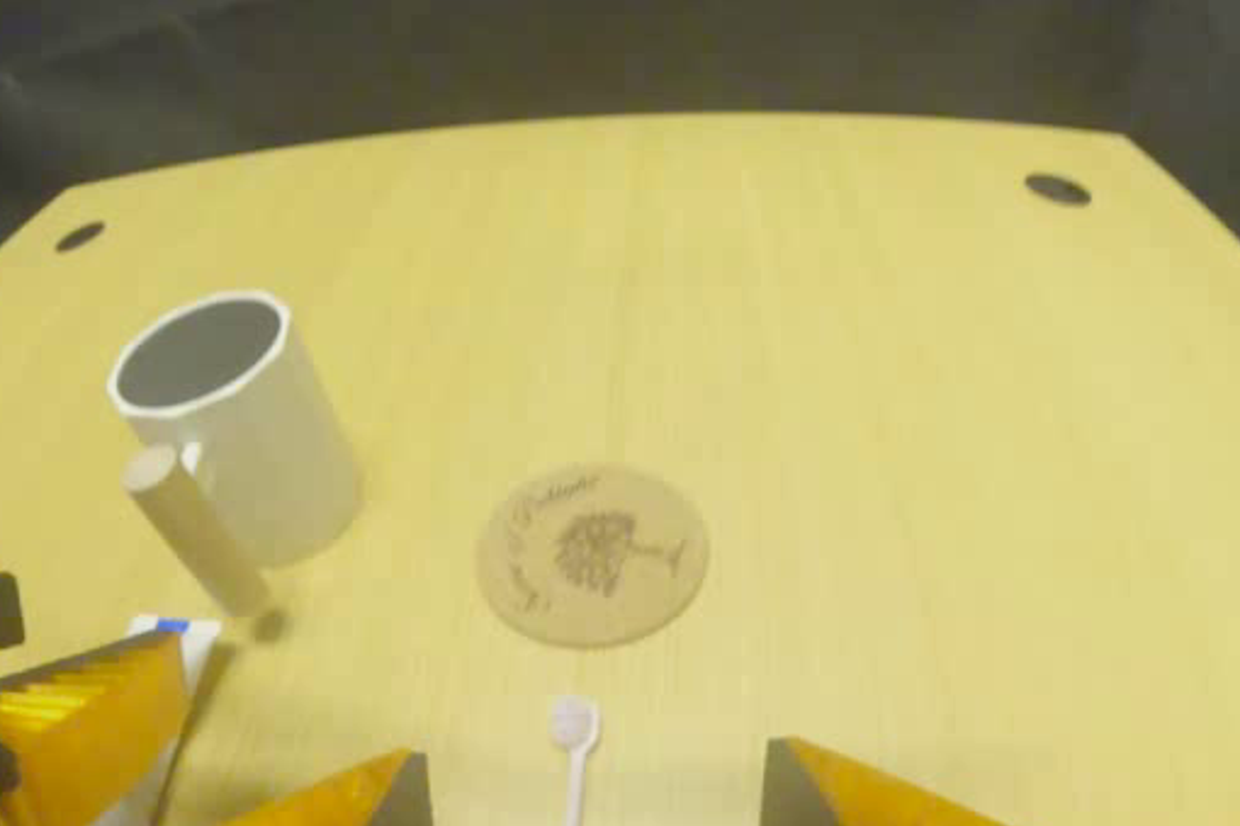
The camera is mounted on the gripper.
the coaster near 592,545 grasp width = 7.9 cm.
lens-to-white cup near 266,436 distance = 23.7 cm.
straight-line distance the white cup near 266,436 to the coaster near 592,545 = 11.9 cm.
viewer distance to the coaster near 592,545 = 27.0 cm.
